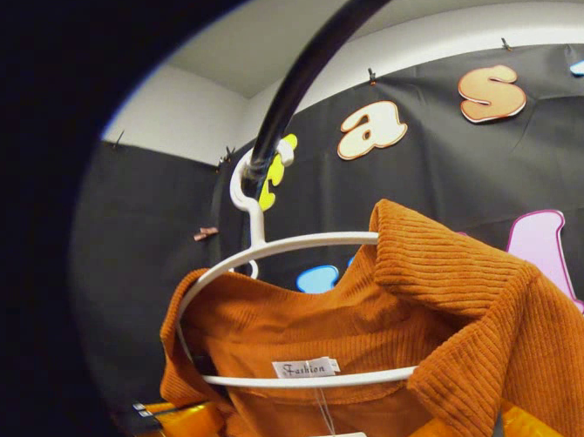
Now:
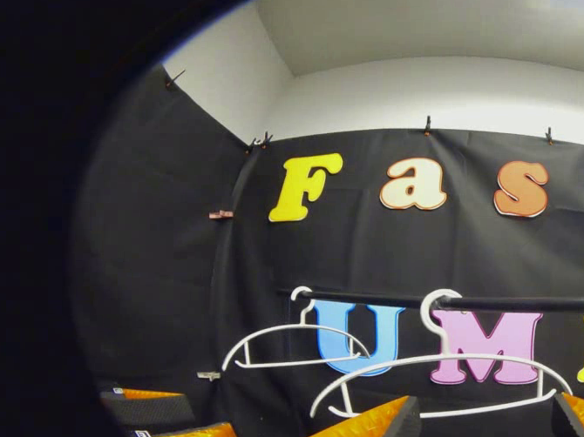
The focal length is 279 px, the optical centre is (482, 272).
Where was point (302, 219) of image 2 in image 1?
[272, 205]
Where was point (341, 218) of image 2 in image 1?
[305, 189]
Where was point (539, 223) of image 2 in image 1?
[526, 119]
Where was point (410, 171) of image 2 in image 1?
[364, 119]
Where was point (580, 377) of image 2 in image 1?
out of view
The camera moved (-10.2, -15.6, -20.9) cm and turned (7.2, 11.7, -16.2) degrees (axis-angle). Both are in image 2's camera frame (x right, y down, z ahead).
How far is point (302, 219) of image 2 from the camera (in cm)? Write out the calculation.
Same point in image 1: (272, 205)
Lens distortion: too large to triangulate
Depth ~ 77.8 cm
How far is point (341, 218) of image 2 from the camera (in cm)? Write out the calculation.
Same point in image 1: (305, 189)
Lens distortion: too large to triangulate
Depth ~ 80.4 cm
